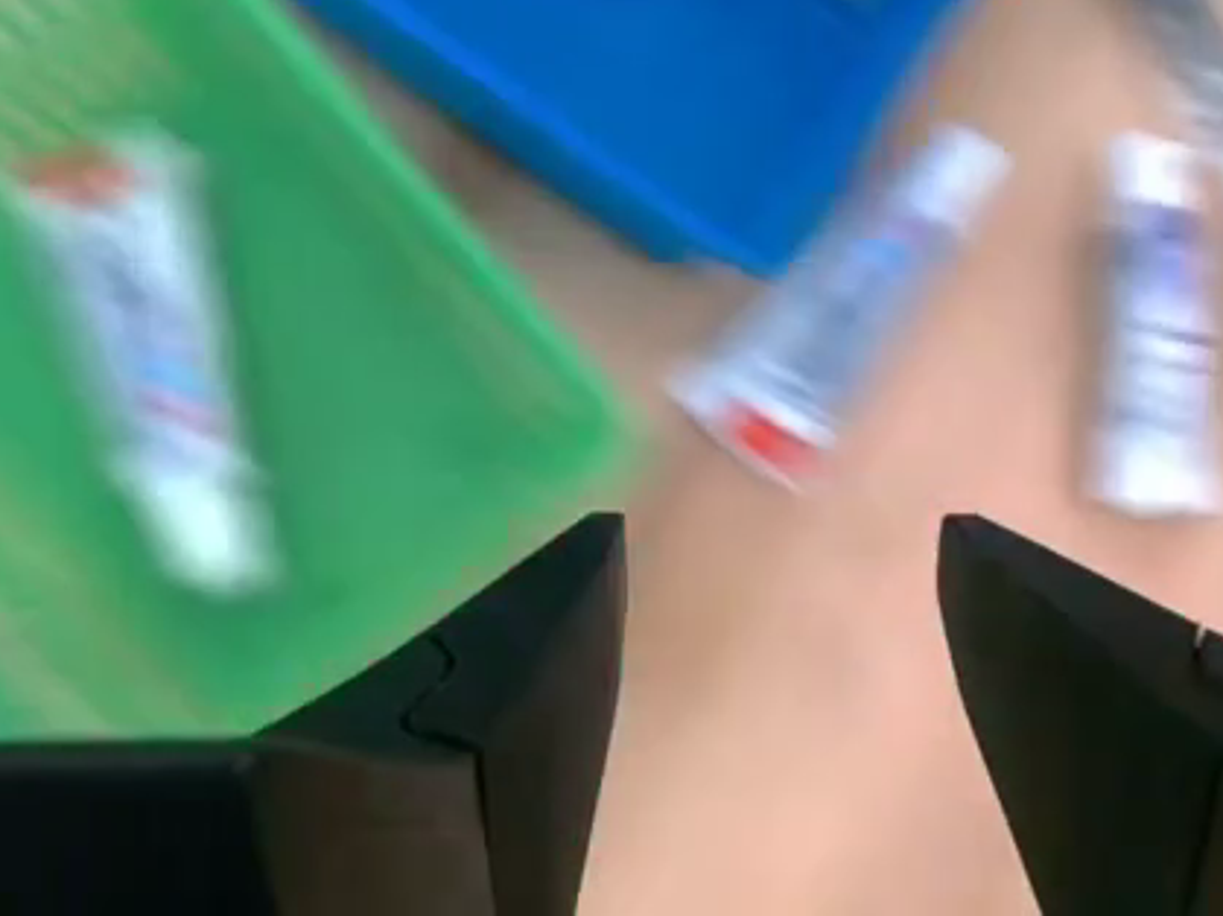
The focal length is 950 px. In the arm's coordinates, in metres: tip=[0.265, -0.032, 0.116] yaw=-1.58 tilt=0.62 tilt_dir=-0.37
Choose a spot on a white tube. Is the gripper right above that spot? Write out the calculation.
White tube: pixel (144, 345)
Going straight down, the gripper lands at: (619, 592)
Error right in the picture ≈ -0.104 m
Error up in the picture ≈ 0.050 m
Picture right, in the arm's axes = (cos(yaw), sin(yaw)) = (cos(-1.58), sin(-1.58)) = (-0.009, -1.000)
Picture up, in the arm's axes = (-sin(yaw), cos(yaw)) = (1.000, -0.009)
Move = error right × picture right + error up × picture up = -0.104 × (-0.009, -1.000) + 0.050 × (1.000, -0.009) = (0.051, 0.104) m
New position = tip + move = (0.265, -0.032) + (0.051, 0.104) = (0.316, 0.072) m
Distance to move = √(0.051² + 0.104²) = 0.116 m
Lined up (within 0.02 m)? 0.116 ≥ 0.02, so no
